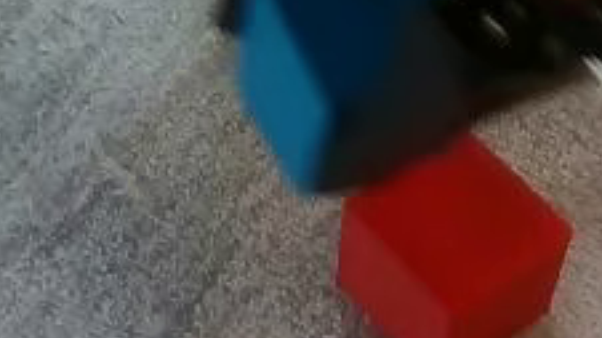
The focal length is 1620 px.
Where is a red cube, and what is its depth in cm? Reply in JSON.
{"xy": [456, 259], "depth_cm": 38.3}
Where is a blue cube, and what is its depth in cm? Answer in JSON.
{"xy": [331, 67], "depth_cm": 33.9}
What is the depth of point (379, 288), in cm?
40.2
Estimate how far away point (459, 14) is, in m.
0.309
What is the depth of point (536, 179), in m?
0.442
